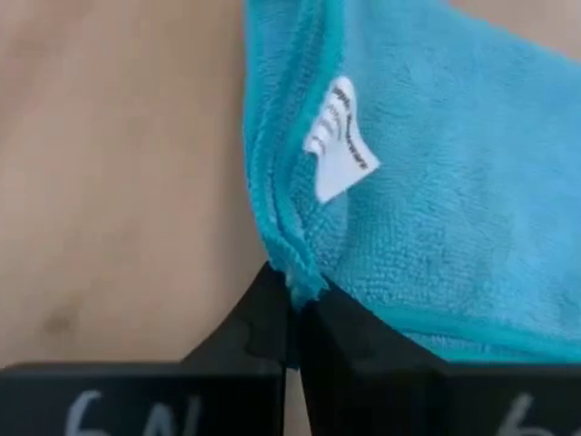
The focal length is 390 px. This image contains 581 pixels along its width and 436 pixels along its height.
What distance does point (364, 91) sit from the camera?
0.476 ft

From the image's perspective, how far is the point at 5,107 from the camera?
103mm

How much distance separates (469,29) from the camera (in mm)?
171

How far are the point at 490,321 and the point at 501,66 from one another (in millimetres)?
110

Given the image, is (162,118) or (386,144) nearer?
(162,118)

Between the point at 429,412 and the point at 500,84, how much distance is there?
171 millimetres

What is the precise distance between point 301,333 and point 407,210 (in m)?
0.064

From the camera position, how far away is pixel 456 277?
13.1 centimetres

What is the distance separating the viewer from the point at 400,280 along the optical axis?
0.123 meters

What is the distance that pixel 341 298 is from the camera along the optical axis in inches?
3.23

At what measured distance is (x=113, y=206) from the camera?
105 mm

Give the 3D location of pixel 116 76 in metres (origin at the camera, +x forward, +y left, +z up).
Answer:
(0.118, 0.055, 0.044)

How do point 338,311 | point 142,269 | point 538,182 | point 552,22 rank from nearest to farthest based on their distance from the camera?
point 338,311, point 142,269, point 538,182, point 552,22

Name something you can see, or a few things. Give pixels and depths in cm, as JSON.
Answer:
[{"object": "white label", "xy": [339, 141], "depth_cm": 12.3}]

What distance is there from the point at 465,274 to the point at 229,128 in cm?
9.0

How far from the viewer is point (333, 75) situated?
131 millimetres

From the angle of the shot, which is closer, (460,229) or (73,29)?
(73,29)

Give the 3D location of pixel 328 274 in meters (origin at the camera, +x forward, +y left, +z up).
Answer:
(0.119, -0.011, -0.017)
